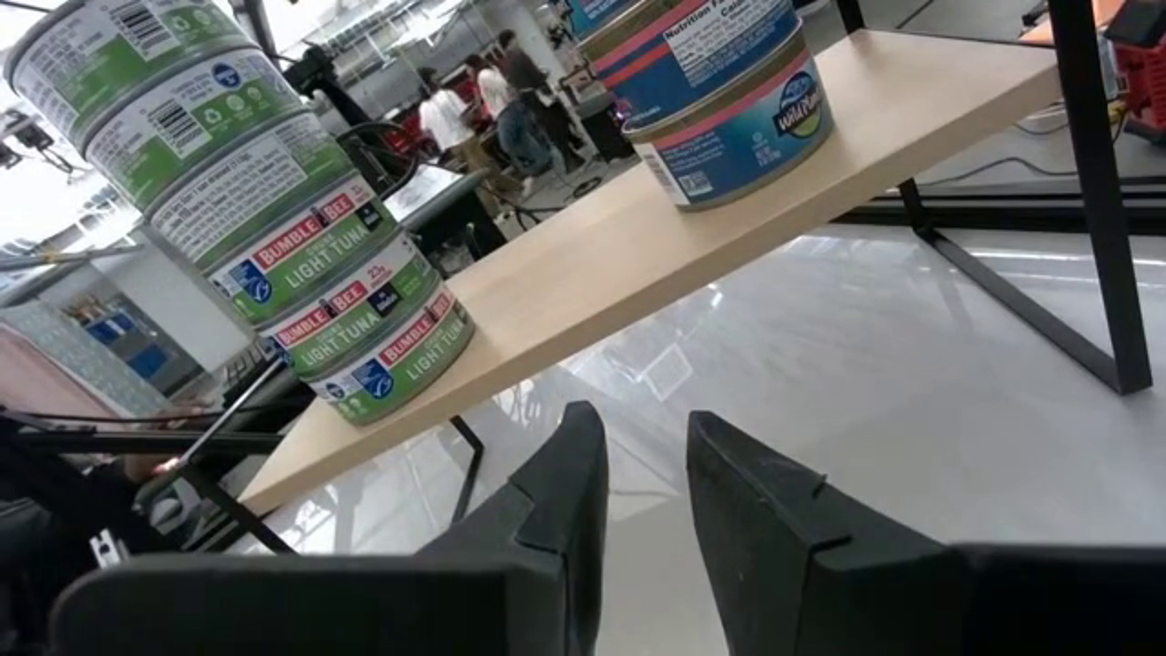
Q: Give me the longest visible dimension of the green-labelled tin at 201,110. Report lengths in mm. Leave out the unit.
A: 78
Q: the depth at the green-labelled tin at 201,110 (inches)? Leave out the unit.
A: 8.8
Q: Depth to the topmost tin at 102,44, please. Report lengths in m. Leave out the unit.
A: 0.210
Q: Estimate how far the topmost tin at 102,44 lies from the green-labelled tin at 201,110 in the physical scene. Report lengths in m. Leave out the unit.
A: 0.034
